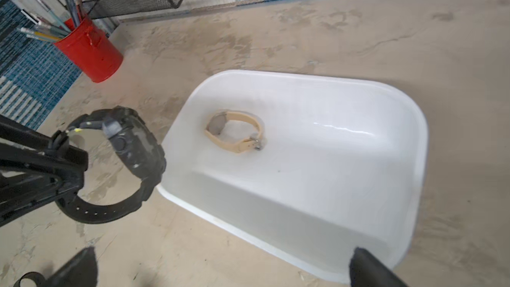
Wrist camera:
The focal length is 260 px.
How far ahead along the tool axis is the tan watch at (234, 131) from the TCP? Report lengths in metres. 0.249 m.
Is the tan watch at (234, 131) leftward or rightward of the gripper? Should be right.
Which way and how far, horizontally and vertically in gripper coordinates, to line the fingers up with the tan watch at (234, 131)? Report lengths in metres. It's 0.013 m to the right and 0.083 m down in the gripper's frame.
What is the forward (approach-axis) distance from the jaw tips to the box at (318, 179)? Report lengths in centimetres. 16.0 cm more.
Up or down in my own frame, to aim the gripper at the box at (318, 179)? To aim directly at the box at (318, 179), the end effector must shift, in its own frame, down.
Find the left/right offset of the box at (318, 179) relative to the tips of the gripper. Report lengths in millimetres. 100 mm to the right, roughly.
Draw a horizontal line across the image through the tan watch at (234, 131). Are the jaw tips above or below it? The jaw tips appear below the tan watch at (234, 131) in the image.
